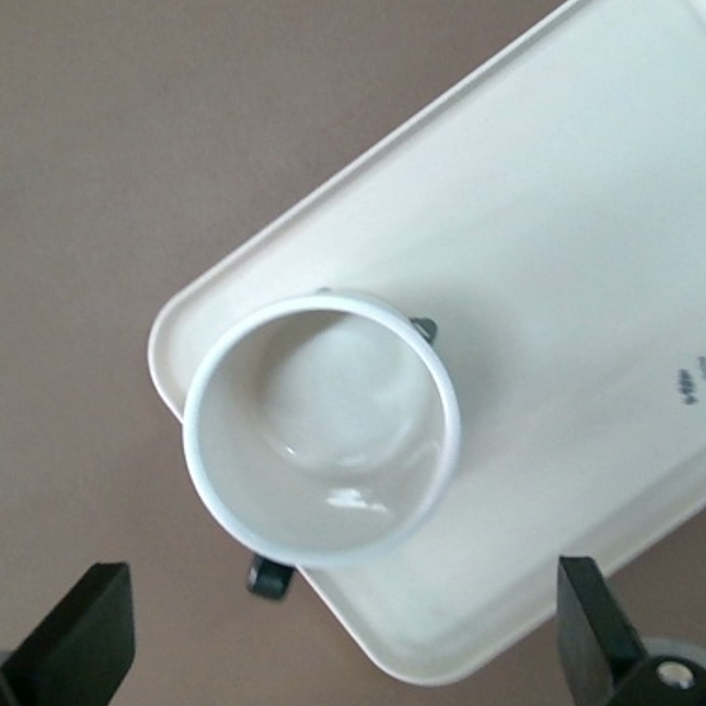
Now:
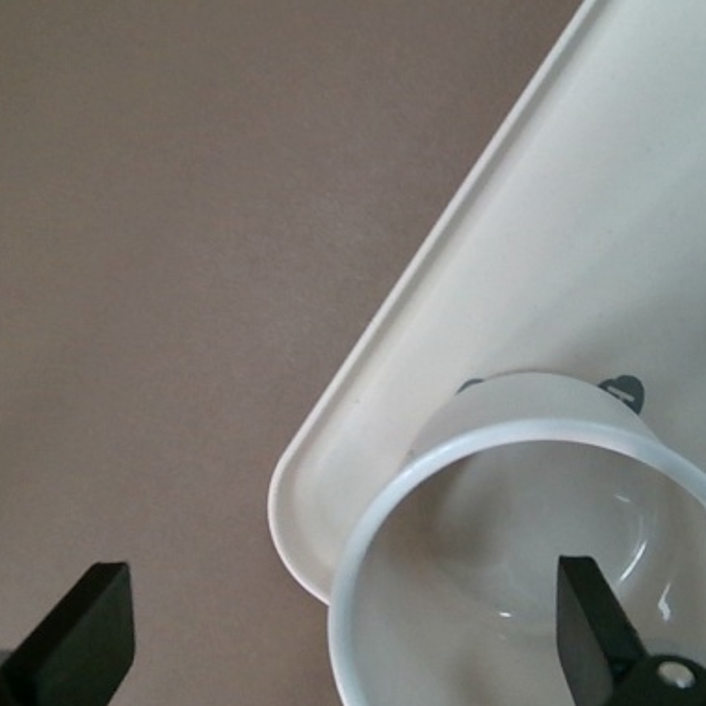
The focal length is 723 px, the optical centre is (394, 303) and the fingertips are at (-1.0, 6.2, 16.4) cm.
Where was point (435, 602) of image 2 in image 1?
[252, 434]
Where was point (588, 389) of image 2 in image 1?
[402, 316]
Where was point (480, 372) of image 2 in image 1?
[332, 283]
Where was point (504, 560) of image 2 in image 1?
[304, 416]
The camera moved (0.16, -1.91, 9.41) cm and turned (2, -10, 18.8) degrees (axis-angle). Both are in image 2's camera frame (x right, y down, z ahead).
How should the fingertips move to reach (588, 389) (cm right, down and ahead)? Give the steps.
Match in image 1: (402, 316)
Lens distortion: small
Without the rotation = (402, 316) rotated by (-2, 10, -18.8) degrees = (536, 317)
Disparity in y = 317 − 389 = -72 px
Pixels from centre = 317 − 303 = 14 px
Depth = (focal length × move down − pixels from centre × move ahead) / disparity = (723 × (-1.91) − 14 × 9.41) / (-72) = (-1380.93 − 131.74) / (-72) = -1512.67 / (-72) = 21.0 cm
Right of the camera = (x − centre x) × depth / focal length = (588 − 394) × 21.0 / 723 = 5.6 cm
Down from the camera = (y − centre y) × depth / focal length = (389 − 303) × 21.0 / 723 = 2.5 cm
From the fingertips = (right, down, depth) − fingertips = (5.6, 2.5, 21.0) − (-1.0, 6.2, 16.4) = (6.6, -3.7, 4.6) cm
Would the fingertips close on that exact spot? no
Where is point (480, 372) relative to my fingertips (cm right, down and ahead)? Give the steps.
Match in image 1: (332, 283)
Lens distortion: small
Without the rotation = (332, 283) rotated by (-2, 10, -18.8) degrees = (457, 308)
Disparity in y = 308 − 372 = -64 px
Pixels from centre = 308 − 303 = 5 px
Depth = (focal length × move down − pixels from centre × move ahead) / disparity = (723 × (-1.91) − 5 × 9.41) / (-64) = (-1380.93 − 47.05) / (-64) = -1427.98 / (-64) = 22.3 cm
Right of the camera = (x − centre x) × depth / focal length = (480 − 394) × 22.3 / 723 = 2.7 cm
Down from the camera = (y − centre y) × depth / focal length = (372 − 303) × 22.3 / 723 = 2.1 cm
From the fingertips = (right, down, depth) − fingertips = (2.7, 2.1, 22.3) − (-1.0, 6.2, 16.4) = (3.7, -4.1, 5.9) cm
Would the fingertips close on that exact spot? no
